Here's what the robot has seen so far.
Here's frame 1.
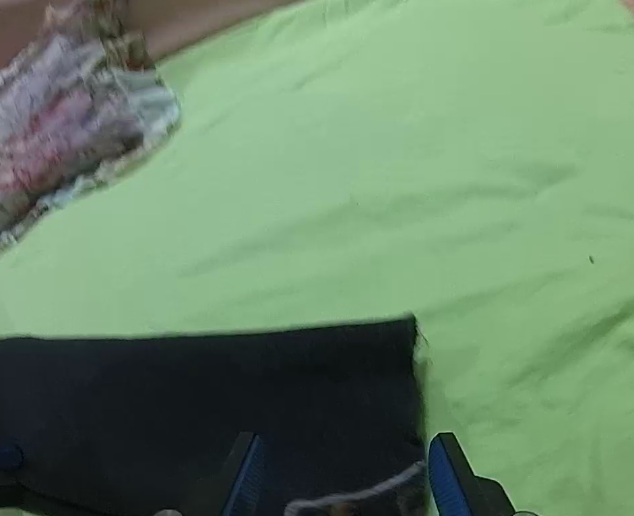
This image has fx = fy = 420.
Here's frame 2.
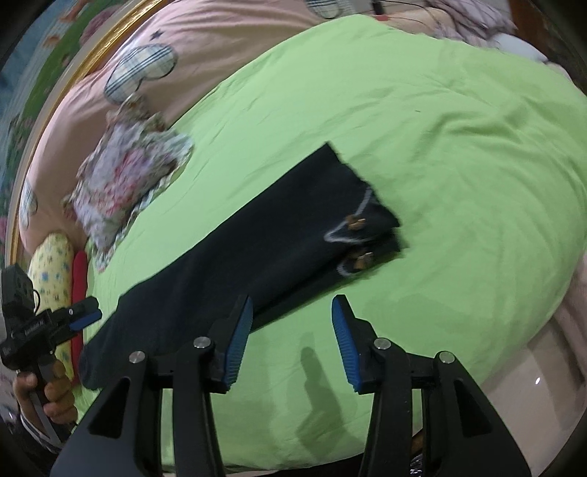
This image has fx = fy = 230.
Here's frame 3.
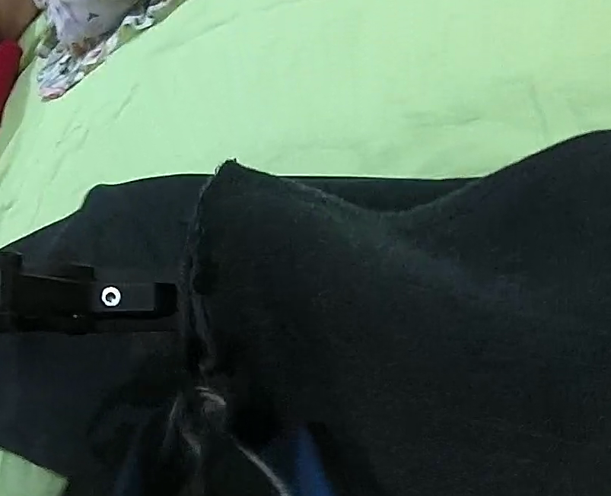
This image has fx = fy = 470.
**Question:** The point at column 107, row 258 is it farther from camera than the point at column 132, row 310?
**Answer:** yes

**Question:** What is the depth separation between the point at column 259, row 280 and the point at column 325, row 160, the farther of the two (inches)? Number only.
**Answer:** 2.8

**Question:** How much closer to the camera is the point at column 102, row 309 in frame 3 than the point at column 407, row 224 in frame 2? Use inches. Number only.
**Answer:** 1.8

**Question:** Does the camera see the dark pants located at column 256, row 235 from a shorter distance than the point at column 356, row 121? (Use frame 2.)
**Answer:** yes

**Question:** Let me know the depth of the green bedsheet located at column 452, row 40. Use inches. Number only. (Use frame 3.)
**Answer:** 7.6

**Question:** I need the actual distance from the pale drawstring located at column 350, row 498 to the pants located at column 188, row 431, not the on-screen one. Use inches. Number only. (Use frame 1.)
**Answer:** 3.9

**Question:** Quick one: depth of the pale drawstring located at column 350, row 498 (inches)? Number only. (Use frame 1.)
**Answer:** 5.8

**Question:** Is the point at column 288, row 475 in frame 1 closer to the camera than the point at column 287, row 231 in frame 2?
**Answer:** yes

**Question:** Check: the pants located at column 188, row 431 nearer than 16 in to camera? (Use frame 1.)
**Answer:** yes

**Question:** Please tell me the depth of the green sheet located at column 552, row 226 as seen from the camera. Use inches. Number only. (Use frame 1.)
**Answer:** 8.2

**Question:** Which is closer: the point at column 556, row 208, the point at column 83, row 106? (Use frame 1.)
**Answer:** point at column 556, row 208

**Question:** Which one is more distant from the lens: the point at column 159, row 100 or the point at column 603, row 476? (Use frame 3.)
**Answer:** point at column 159, row 100

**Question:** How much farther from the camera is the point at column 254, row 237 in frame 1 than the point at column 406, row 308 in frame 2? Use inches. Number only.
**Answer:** 5.9

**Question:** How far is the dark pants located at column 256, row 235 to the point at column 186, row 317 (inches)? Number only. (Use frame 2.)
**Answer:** 5.2

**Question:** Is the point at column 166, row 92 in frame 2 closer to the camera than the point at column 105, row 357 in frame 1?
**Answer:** no

